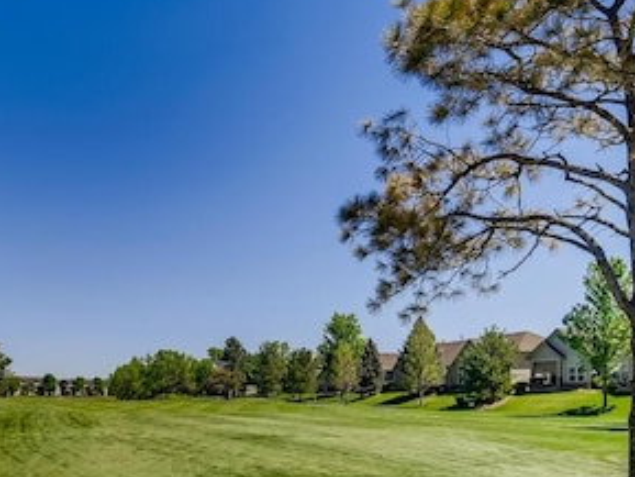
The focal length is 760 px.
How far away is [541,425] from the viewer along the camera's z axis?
4160 centimetres

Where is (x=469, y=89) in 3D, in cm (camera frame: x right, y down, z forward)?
(239, -241, 1324)

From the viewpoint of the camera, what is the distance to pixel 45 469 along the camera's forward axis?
1005 inches

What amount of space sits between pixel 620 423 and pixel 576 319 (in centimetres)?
1258

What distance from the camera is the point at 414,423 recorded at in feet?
135

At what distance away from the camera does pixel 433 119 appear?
44.7ft

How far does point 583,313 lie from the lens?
59173 mm

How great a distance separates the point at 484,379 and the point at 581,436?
3724 centimetres

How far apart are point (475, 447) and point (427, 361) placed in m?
52.1

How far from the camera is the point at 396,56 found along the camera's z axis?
1280 cm

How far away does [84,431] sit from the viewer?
41200 mm

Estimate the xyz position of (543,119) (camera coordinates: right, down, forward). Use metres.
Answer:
(3.83, -2.04, 14.33)

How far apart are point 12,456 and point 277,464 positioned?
14207 millimetres

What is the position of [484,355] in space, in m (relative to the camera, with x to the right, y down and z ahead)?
(14.45, 10.51, 71.09)

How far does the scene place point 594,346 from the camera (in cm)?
5808

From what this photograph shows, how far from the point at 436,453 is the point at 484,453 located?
1.49 m

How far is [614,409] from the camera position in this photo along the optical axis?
58684 millimetres

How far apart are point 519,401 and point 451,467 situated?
164 ft
